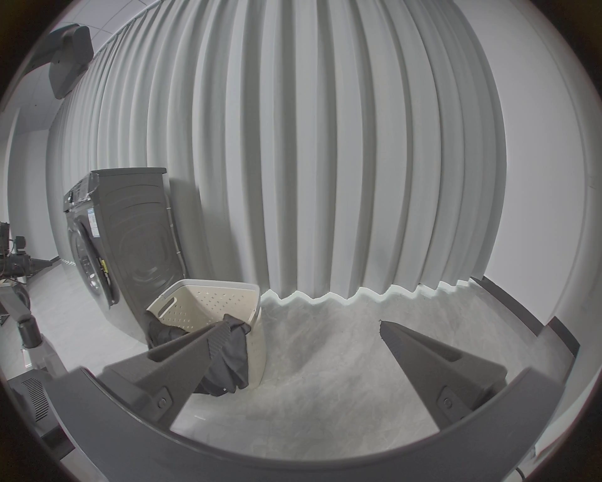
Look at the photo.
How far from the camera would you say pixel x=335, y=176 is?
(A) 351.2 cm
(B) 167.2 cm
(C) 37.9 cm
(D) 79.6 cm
D

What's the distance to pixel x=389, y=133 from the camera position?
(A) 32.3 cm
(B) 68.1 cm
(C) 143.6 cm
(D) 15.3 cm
B

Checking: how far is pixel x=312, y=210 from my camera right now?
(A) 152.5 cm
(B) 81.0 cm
B

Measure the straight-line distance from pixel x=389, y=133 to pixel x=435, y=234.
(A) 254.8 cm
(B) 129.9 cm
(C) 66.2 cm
C

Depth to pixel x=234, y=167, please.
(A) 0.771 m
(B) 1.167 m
A

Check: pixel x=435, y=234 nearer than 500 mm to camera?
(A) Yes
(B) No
B

